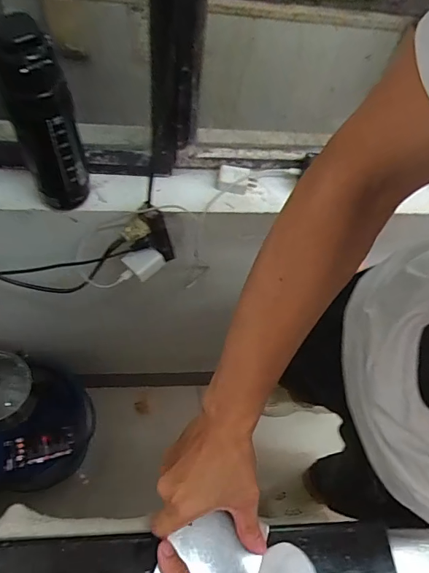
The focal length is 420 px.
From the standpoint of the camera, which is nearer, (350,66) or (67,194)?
(67,194)

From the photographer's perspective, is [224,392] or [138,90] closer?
[224,392]

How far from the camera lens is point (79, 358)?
115.0 cm

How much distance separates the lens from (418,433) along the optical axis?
382 mm

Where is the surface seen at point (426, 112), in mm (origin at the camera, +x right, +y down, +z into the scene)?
(124, -101, 251)

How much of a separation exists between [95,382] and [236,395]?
104.5cm

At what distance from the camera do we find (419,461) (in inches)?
15.30

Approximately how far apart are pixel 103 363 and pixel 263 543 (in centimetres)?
88.8

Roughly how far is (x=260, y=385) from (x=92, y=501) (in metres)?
0.986

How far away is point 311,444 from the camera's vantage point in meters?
1.321

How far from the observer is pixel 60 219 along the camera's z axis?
2.213 ft

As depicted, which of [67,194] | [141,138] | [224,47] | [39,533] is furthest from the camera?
[224,47]

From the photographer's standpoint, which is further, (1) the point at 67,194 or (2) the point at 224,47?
(2) the point at 224,47

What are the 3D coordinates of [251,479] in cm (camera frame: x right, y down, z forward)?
(3.4, 17.8, 37.7)

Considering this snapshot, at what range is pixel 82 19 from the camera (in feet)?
2.506

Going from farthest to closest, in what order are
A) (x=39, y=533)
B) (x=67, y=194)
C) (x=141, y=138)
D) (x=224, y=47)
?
(x=224, y=47) > (x=141, y=138) > (x=67, y=194) > (x=39, y=533)

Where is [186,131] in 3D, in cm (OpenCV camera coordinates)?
(-4.4, -24.0, 66.0)

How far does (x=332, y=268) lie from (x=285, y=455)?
1119 mm

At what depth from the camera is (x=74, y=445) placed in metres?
0.958

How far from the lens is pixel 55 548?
37.7 cm

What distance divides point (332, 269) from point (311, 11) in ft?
2.097

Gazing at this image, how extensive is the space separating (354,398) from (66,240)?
51.3cm

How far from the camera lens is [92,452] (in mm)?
1220
